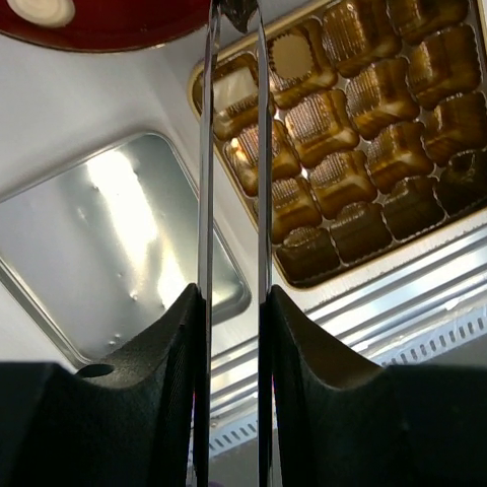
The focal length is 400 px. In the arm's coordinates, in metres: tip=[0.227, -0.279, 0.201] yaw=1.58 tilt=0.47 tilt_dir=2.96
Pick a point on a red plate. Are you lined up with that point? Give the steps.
Red plate: pixel (105, 25)
Going straight down, the gripper lands at: (212, 173)
Offset right in the picture ≈ -0.070 m
Offset up in the picture ≈ 0.104 m
Picture right, in the arm's axes = (cos(yaw), sin(yaw)) = (cos(1.58), sin(1.58)) = (-0.009, 1.000)
Picture up, in the arm's axes = (-sin(yaw), cos(yaw)) = (-1.000, -0.009)
Move = offset right × picture right + offset up × picture up = -0.070 × (-0.009, 1.000) + 0.104 × (-1.000, -0.009) = (-0.103, -0.071) m
Goal = tip + move = (0.227, -0.279) + (-0.103, -0.071) = (0.124, -0.350) m
Length of the move = √((-0.103)² + (-0.071)²) = 0.125 m
Lined up (within 0.02 m)? 0.125 ≥ 0.02, so no
